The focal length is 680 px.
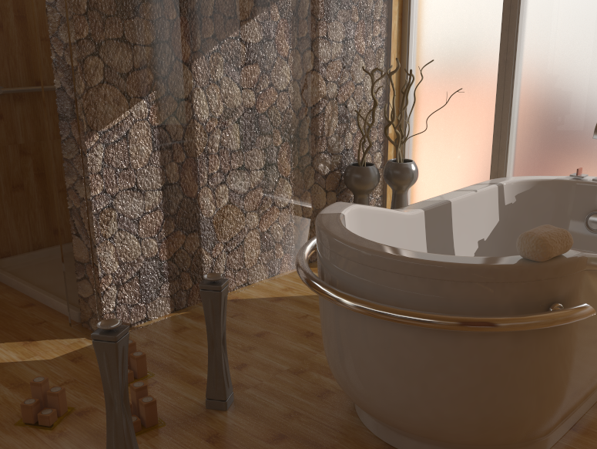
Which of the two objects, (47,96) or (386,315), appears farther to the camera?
(47,96)

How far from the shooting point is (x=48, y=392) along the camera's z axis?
2.31m

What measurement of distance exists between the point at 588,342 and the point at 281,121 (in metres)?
1.95

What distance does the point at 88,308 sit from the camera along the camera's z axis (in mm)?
2898

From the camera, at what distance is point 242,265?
3410 millimetres

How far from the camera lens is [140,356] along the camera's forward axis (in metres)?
2.56

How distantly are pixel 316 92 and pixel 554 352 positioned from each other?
83.7 inches

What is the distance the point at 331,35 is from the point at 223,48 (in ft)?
2.42

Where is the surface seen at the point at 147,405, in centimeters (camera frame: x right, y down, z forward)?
(-49, 59, 223)

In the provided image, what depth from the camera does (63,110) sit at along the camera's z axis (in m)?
2.69

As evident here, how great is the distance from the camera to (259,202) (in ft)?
11.2

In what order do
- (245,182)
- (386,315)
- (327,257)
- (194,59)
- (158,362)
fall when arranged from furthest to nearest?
(245,182) > (194,59) > (158,362) > (327,257) > (386,315)

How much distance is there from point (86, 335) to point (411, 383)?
164 centimetres

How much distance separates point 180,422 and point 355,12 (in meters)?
2.38

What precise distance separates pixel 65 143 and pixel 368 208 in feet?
4.08

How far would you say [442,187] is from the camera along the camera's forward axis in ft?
13.4

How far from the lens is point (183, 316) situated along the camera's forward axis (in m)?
3.14

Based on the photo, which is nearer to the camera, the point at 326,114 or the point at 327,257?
the point at 327,257

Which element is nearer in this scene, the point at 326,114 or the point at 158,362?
the point at 158,362

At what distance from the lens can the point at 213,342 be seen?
7.57 ft

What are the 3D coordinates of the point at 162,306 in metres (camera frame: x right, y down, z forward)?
(-0.61, 0.37, 3.09)

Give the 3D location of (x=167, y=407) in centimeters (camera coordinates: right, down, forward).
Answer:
(-45, 64, 238)

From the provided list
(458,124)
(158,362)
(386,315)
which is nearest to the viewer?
(386,315)
